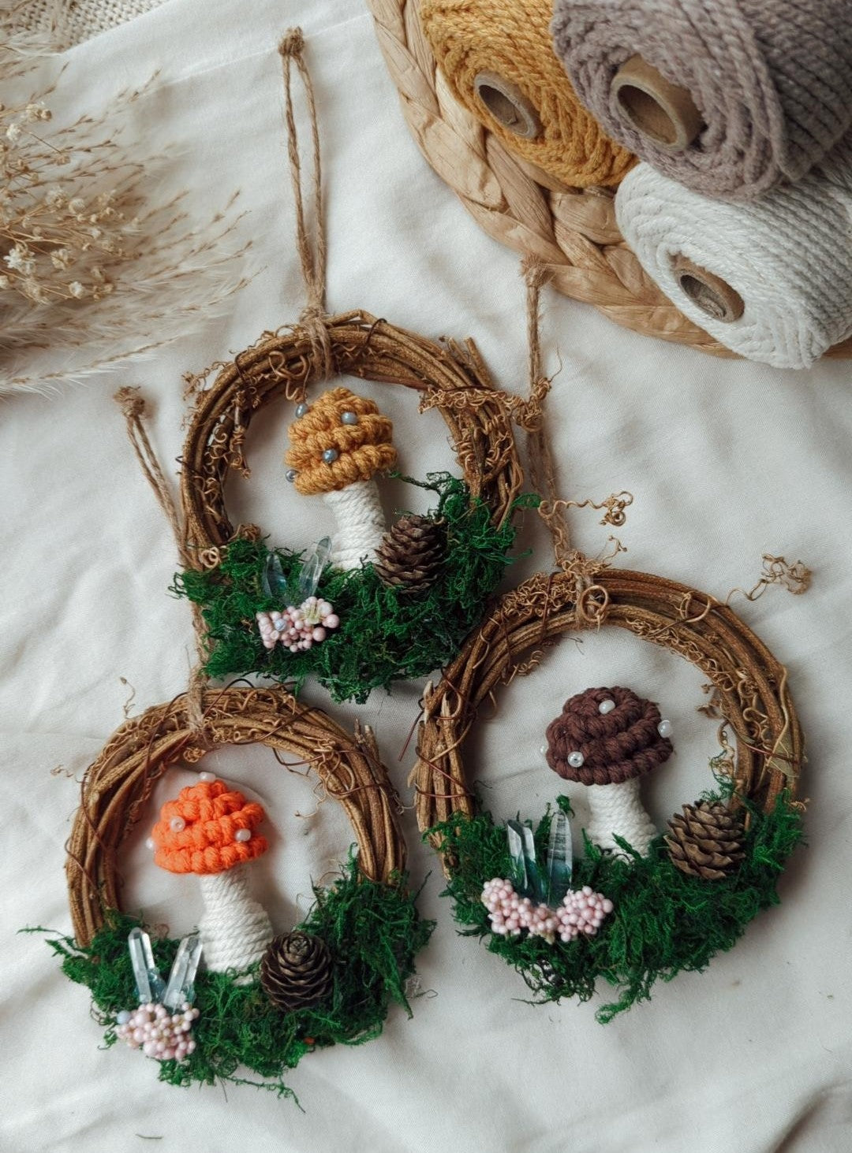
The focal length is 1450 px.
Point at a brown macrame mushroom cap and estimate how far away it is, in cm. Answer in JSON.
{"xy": [607, 738], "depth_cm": 56.8}
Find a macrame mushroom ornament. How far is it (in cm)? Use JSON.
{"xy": [218, 867], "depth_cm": 58.2}
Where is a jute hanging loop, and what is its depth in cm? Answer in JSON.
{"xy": [303, 239], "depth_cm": 61.7}
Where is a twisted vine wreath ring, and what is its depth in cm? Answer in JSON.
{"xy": [341, 463], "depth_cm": 57.9}
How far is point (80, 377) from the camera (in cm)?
61.5
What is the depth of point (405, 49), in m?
0.58
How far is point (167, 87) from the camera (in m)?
0.62
